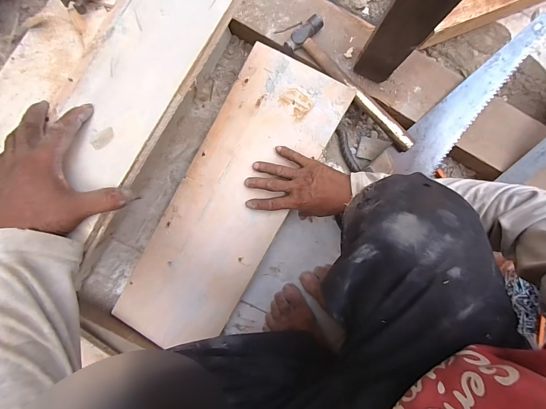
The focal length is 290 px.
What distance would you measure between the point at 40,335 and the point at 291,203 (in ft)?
1.136

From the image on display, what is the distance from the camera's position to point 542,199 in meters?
0.316

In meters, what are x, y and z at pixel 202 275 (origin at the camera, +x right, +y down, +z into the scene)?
(-0.129, 0.129, 0.530)

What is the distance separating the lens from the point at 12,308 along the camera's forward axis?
265mm

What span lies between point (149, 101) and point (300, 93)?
0.906 ft

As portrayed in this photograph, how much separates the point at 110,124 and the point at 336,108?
0.350 m

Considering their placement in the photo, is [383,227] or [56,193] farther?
[56,193]

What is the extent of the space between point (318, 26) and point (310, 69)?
7.4 centimetres

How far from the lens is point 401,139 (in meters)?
0.525

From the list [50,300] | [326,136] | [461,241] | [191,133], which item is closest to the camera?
[461,241]

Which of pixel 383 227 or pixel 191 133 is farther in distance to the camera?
pixel 191 133

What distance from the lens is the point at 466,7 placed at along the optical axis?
0.531 meters

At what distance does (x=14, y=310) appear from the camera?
10.43 inches

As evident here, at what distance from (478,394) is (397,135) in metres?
0.414

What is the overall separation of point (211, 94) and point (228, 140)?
0.403ft

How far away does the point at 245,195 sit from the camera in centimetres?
52.3

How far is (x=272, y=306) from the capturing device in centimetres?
58.1

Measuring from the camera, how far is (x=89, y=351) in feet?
1.603

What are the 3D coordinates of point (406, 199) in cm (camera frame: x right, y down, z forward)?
(11.0, -0.4, 23.9)

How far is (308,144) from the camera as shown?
511mm

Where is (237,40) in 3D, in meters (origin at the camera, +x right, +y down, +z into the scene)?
(-0.070, -0.322, 0.574)

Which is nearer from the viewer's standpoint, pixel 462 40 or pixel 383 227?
pixel 383 227

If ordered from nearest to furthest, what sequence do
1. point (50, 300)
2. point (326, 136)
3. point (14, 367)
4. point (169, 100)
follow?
point (14, 367) → point (50, 300) → point (169, 100) → point (326, 136)
